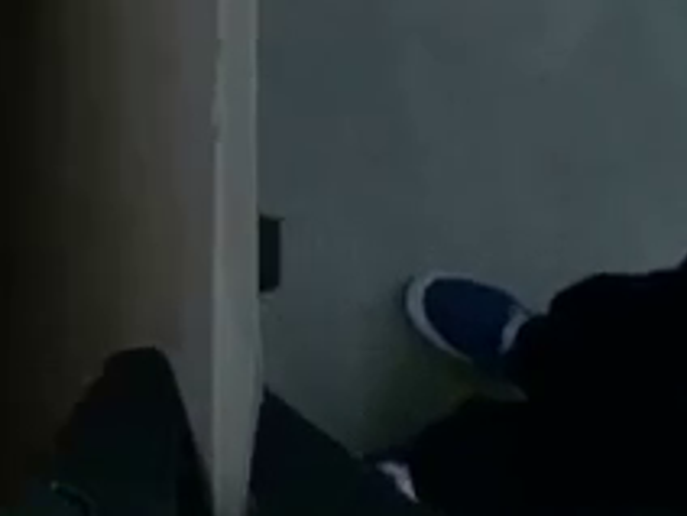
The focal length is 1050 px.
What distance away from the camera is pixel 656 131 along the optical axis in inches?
72.56

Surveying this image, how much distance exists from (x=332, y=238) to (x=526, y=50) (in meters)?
0.480

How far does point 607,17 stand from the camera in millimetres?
1841

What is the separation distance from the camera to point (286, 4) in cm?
154.4

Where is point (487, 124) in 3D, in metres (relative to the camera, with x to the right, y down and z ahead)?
(0.208, -0.202, 1.682)

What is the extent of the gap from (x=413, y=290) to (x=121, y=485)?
146.2 centimetres

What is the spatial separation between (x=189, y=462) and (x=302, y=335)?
4.535ft

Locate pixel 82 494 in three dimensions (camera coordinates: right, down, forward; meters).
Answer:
(-0.018, 0.016, 0.070)

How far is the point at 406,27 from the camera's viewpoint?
1.641 meters

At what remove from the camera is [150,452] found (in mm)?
78

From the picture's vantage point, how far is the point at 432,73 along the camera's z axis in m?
1.649

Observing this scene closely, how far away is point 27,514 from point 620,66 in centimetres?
185.5

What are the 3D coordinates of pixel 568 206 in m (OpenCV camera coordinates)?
(0.329, -0.081, 1.726)

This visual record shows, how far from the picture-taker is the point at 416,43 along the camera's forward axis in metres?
1.646

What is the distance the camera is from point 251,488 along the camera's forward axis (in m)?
0.077

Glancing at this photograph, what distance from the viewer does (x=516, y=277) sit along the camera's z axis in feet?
5.431
